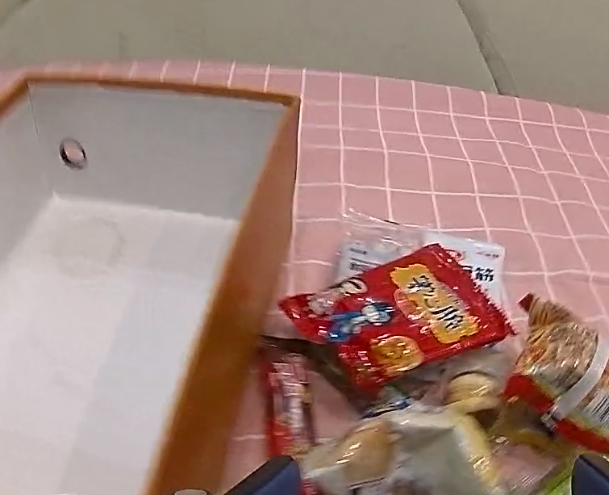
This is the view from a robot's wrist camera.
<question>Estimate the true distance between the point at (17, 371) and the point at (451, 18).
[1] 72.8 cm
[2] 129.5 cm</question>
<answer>1</answer>
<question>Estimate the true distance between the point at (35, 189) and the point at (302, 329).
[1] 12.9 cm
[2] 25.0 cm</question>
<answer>2</answer>
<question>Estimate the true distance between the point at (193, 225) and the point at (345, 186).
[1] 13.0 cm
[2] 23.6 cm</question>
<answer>1</answer>
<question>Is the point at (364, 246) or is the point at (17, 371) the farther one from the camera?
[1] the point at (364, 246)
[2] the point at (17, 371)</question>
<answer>1</answer>
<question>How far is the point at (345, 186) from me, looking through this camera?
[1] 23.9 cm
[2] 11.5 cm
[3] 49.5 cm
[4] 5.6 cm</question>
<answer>3</answer>
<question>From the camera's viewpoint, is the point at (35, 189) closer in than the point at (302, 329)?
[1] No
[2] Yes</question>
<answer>1</answer>
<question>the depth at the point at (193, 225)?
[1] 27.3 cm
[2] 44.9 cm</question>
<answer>2</answer>
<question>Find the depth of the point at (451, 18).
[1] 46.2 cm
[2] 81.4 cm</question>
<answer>2</answer>
